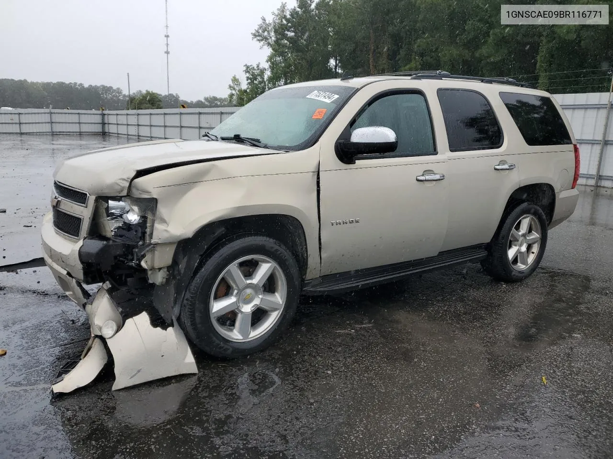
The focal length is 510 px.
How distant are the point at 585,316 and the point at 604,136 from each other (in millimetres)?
10804

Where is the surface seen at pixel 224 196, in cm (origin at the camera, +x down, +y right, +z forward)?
(-21, -52, 320)

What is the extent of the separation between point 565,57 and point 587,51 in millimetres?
1184

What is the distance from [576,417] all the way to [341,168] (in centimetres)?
215

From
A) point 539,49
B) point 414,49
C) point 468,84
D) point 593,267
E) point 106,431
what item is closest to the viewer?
point 106,431

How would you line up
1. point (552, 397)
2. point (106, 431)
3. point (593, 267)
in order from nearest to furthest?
point (106, 431), point (552, 397), point (593, 267)

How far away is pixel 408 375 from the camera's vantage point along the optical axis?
11.0ft

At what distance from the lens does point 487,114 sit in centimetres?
482

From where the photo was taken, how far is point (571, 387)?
3.26 m

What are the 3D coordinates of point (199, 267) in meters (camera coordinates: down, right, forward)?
(0.24, -0.69, 3.27)

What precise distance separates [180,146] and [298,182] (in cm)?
96

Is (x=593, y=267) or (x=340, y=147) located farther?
(x=593, y=267)

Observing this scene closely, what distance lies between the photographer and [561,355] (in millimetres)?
3719

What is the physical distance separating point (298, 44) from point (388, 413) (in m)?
61.4

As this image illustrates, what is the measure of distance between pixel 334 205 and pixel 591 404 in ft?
6.72

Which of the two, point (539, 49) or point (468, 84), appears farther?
point (539, 49)

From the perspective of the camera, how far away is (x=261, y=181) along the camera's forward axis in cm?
336

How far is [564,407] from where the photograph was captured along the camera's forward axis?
3031 millimetres

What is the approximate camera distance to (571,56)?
1216 inches

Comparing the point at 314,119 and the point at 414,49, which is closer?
the point at 314,119

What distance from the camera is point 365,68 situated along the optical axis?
2051 inches

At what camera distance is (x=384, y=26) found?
48.3m

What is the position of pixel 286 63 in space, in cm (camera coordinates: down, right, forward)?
(-2018, -242, 6184)
